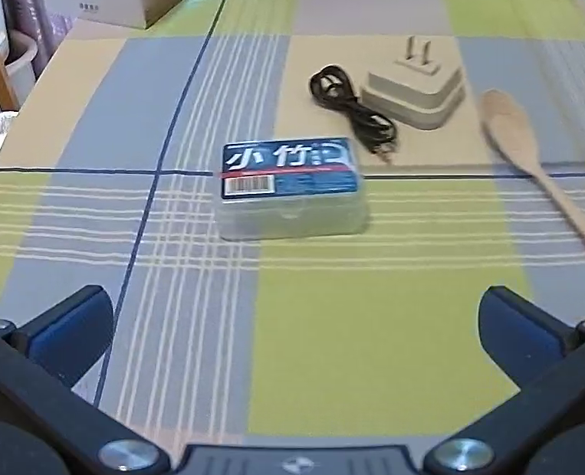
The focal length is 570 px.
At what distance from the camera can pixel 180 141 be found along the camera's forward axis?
38.3 centimetres

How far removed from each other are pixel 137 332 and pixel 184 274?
43mm

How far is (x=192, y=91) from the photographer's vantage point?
0.421 m

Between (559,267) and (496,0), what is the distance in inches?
13.13

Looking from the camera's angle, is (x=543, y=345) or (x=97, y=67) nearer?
(x=543, y=345)

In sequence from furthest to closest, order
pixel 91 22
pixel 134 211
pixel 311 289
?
pixel 91 22 > pixel 134 211 > pixel 311 289

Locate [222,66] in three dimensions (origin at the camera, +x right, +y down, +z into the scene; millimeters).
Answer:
(-56, -136, 441)

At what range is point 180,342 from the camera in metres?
0.281

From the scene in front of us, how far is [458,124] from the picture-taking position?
386 mm

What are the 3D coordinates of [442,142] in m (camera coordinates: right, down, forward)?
(0.102, -0.062, 0.373)

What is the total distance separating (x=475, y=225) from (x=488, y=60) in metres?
0.188

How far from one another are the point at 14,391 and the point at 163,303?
224mm

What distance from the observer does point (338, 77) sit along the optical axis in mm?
399

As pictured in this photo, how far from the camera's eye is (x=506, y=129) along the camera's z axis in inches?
14.29

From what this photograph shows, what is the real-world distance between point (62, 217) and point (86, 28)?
9.68 inches

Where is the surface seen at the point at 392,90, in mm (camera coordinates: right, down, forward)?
(69, -100, 380)

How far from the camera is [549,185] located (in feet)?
1.107

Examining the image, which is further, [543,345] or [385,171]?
[385,171]

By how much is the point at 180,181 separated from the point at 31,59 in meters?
1.394

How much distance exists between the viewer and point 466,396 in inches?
10.02

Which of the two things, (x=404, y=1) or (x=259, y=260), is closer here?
(x=259, y=260)

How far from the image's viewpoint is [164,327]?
28.7 cm

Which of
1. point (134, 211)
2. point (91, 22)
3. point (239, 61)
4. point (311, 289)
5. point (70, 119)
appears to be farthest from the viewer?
point (91, 22)
